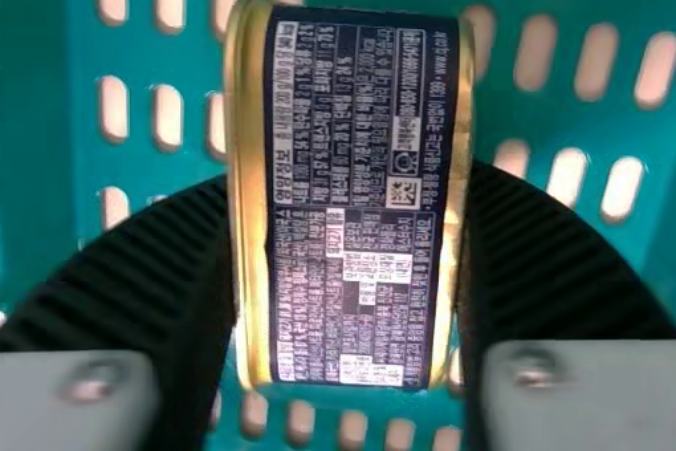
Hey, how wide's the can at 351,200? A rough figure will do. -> 5 centimeters
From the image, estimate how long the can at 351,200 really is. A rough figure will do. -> 8 centimeters
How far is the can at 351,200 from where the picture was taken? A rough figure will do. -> 11 centimeters
